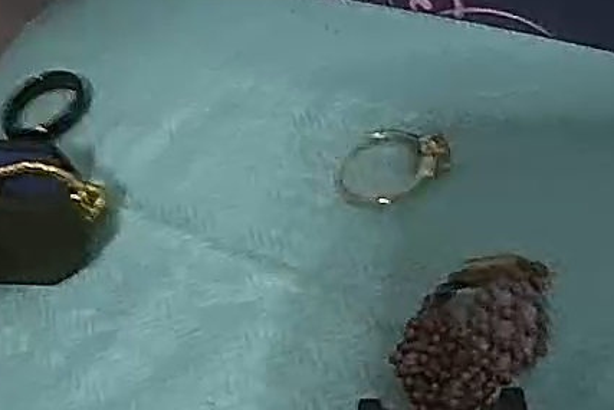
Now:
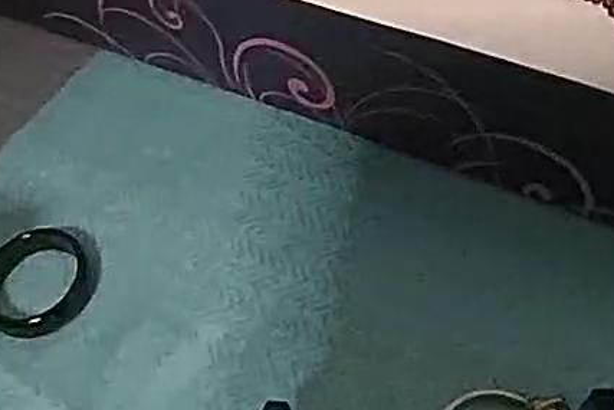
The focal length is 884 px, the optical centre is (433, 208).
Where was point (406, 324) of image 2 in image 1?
[317, 99]
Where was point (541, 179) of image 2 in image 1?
out of view
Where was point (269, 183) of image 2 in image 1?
[221, 25]
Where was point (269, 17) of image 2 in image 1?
out of view
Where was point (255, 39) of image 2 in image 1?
out of view
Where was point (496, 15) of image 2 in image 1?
out of view
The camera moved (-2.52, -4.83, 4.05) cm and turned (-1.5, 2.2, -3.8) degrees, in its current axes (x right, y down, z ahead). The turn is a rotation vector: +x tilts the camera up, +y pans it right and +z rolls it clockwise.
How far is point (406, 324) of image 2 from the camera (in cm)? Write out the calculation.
In image 1: (317, 99)
Lens distortion: small
Corrected for the turn = (317, 99) rotated by (1.5, -2.2, 3.8) degrees = (290, 66)
Parallax in y = 66 - 324 = -258 px
Pixels from centre = 66 - 208 = -142 px
Depth = (focal length * move down - pixels from centre * move ahead) / parallax = (884 * (-4.83) - (-142) * 4.05) / (-258) = (-4269.72 - (-575.1)) / (-258) = -3694.62 / (-258) = 14.3 cm
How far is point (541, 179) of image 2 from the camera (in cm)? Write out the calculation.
In image 1: out of view, so can't triangulate
Estimated depth ≈ 14.9 cm
